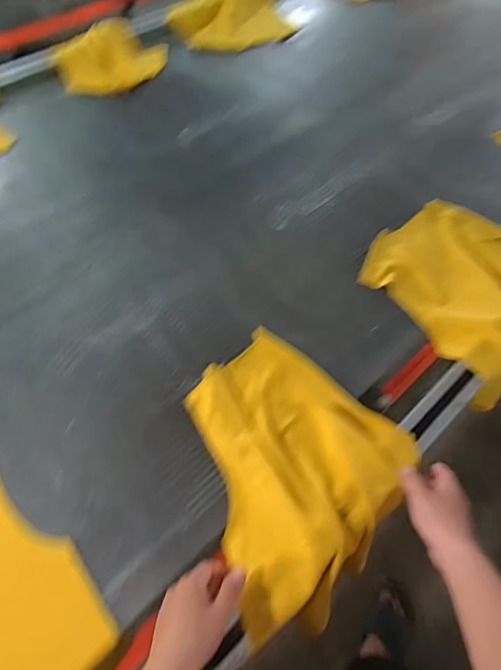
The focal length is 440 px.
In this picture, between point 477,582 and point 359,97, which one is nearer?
point 477,582

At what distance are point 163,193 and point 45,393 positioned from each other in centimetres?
49.4

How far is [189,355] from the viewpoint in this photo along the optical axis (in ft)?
2.562

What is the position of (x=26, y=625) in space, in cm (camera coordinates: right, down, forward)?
(-29.4, 37.6, 61.3)

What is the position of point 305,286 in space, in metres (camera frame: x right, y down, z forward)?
(0.107, -0.097, 0.858)

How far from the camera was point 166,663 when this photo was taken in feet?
1.634

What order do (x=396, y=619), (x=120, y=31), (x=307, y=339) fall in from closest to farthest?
(x=307, y=339), (x=120, y=31), (x=396, y=619)

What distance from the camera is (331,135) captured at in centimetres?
112.0

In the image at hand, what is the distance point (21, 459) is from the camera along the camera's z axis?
2.306 ft

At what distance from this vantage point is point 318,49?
1.324m

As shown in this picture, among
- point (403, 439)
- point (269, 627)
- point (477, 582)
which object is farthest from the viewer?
point (403, 439)

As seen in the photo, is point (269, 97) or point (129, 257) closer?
point (129, 257)

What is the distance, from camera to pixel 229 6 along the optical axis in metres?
1.313

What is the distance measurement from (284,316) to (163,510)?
1.251ft

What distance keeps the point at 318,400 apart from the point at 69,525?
0.421 m

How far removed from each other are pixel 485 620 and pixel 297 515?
0.809 feet

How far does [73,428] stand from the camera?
72.6cm

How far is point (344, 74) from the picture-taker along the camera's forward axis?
4.153ft

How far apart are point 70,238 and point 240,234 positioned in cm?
35.4

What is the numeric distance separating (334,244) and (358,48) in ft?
2.949

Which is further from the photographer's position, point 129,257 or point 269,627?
point 129,257

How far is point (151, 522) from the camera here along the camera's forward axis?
683 millimetres

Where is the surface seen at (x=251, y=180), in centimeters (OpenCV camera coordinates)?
(0.2, -37.2, 102.6)
